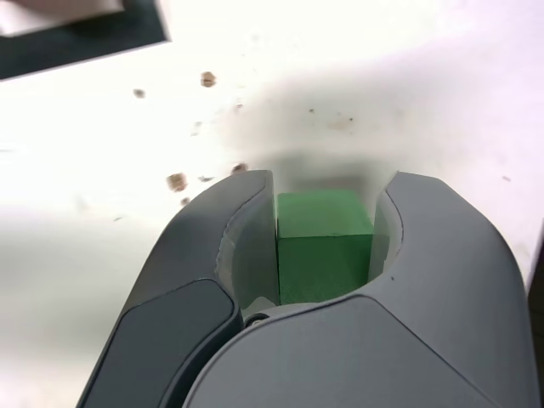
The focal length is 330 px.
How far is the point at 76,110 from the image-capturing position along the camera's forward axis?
0.598 ft

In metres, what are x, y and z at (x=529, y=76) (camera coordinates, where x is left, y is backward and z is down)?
(-0.151, -0.191, -0.075)

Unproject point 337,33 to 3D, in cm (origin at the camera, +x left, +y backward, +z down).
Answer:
(-3.6, -17.3, -9.0)

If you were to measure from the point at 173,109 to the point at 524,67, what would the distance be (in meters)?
0.202

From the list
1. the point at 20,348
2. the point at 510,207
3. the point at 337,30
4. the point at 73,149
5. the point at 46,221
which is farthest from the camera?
the point at 20,348

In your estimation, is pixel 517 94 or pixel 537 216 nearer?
pixel 517 94

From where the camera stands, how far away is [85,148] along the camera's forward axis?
0.193 metres

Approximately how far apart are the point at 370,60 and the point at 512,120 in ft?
0.333

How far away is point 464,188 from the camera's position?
8.85 inches

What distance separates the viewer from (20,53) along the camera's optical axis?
0.548ft

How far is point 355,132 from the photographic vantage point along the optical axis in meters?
0.200

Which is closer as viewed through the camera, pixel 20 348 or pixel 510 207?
pixel 510 207

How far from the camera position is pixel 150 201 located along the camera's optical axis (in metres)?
0.213

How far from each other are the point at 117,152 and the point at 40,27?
0.229 ft

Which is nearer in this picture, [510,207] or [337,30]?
[337,30]

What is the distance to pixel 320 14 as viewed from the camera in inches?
6.62

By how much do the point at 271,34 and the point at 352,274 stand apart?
12.8 centimetres

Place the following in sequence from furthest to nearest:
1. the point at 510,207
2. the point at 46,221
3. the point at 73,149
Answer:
the point at 510,207
the point at 46,221
the point at 73,149

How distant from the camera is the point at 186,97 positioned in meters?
0.183

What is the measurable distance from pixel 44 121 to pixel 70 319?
0.158 meters

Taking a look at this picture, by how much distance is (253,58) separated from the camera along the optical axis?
176mm

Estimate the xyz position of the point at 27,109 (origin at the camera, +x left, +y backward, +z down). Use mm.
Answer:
(133, -180, -52)

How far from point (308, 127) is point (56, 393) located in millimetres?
325
